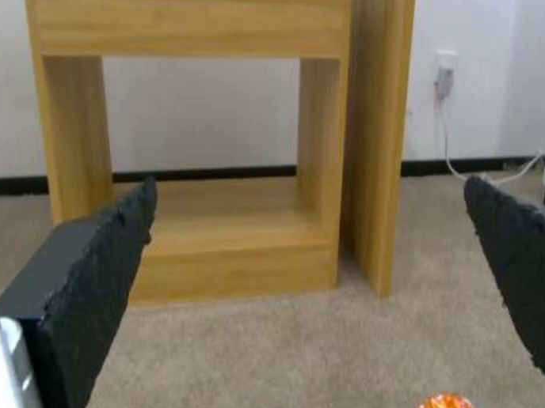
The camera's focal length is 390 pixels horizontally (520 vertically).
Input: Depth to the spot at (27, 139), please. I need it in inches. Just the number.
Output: 49.5
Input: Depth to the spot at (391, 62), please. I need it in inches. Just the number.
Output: 27.5
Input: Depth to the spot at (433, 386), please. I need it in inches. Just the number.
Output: 24.5
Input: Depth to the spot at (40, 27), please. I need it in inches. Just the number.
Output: 25.9
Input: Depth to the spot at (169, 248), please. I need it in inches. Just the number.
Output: 31.4
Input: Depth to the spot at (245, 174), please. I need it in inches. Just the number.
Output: 54.3
